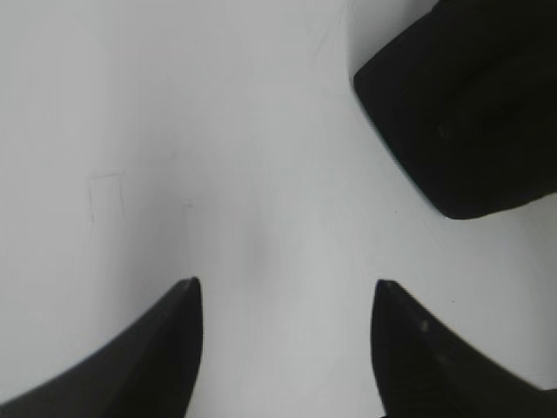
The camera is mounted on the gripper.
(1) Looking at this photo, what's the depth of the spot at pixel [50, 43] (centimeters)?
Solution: 39.1
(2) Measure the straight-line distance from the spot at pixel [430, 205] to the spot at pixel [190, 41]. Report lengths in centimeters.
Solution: 25.8
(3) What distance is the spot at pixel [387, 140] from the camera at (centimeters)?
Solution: 36.3
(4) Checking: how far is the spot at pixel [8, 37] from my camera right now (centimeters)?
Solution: 39.2
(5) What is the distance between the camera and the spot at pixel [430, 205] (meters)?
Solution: 0.367
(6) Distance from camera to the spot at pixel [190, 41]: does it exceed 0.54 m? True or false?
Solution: false
